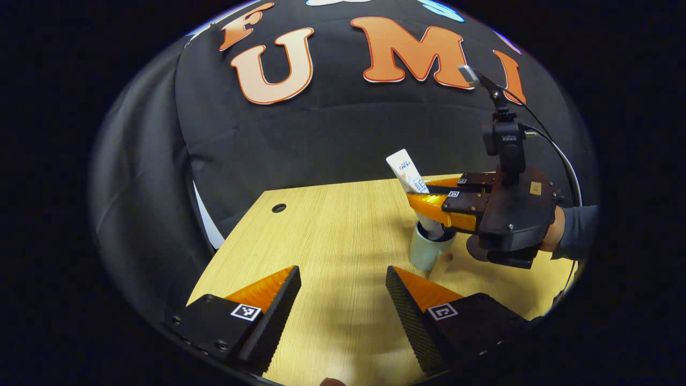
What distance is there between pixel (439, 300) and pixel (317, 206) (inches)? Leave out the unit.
20.1
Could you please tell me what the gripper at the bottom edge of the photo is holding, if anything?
The gripper at the bottom edge is open and isn't holding anything.
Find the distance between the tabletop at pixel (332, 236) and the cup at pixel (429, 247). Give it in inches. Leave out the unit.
10.0
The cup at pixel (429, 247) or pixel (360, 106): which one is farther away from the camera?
pixel (360, 106)
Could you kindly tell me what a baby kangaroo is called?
A joey.
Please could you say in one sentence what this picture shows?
It shows a fisheye view of a wooden table where a hand-held gripper is handling a white object at a cup, with another open gripper in the foreground.
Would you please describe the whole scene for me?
A light wooden table stands in front of a black cloth backdrop decorated with large letters, several of them orange. On the right, a hand-held gripper with orange and black fingers is at a white object with blue markings, above a grey-green cup. Another pair of orange and black gripper fingers is open in the foreground.
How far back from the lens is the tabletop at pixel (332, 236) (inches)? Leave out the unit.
17.3
